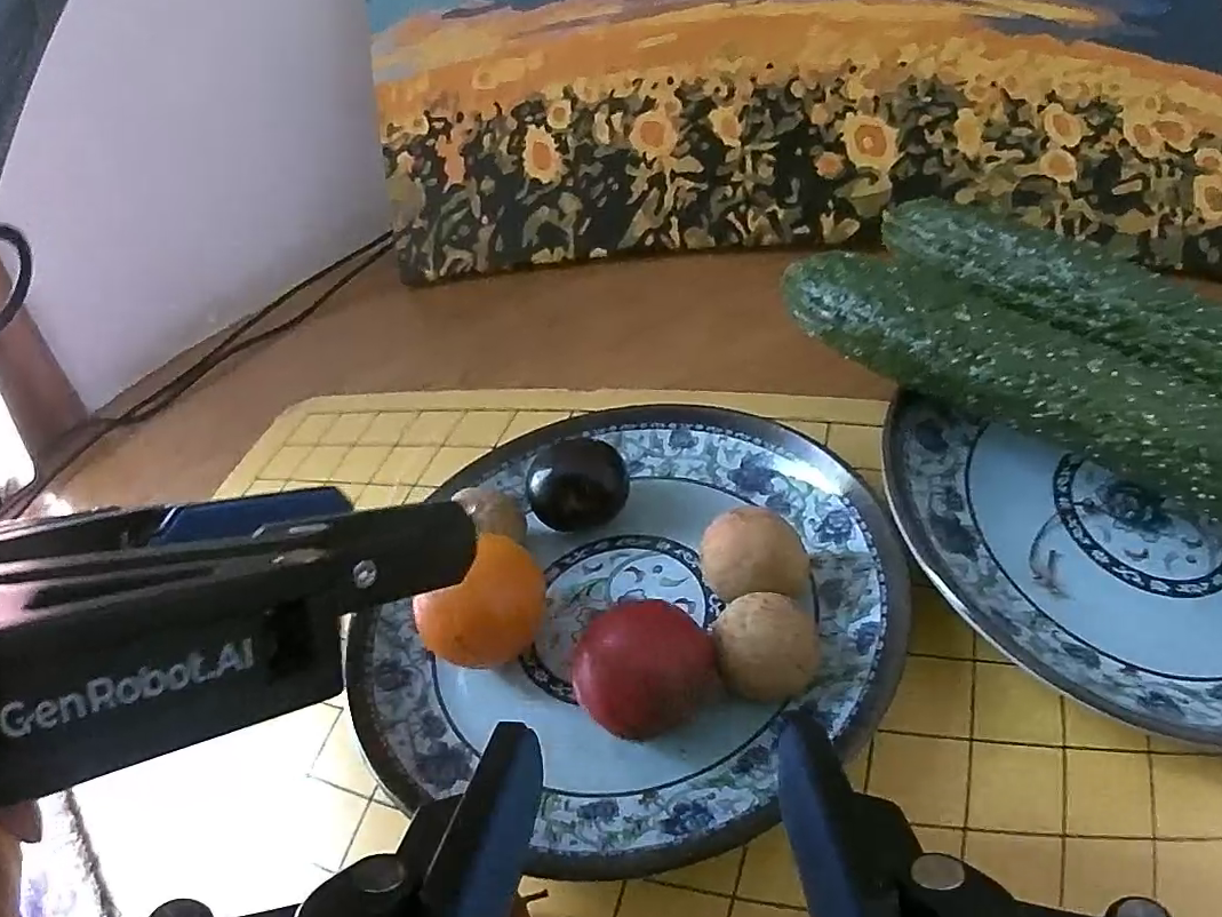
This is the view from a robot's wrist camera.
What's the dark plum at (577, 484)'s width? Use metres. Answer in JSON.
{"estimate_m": 0.030}
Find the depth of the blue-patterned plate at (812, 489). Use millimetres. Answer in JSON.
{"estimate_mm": 198}
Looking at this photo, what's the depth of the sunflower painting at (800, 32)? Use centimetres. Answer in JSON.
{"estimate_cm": 27.4}
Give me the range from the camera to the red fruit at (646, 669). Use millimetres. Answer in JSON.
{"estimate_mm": 143}
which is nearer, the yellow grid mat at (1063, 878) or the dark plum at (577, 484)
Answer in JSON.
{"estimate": "yellow grid mat"}
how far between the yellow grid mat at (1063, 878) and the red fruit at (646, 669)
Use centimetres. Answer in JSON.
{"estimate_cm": 10.3}
